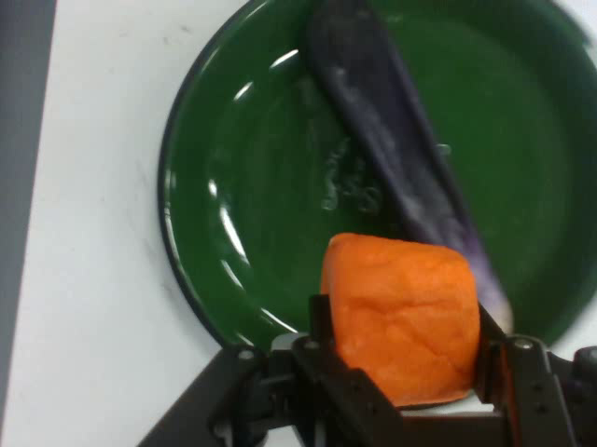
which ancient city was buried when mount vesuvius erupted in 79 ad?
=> pompeii
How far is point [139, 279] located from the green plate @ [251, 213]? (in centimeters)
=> Best guess: 7.0 centimeters.
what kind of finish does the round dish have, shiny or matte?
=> shiny, with bright light reflections
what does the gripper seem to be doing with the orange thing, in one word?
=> holding
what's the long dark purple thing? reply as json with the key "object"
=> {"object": "eggplant"}
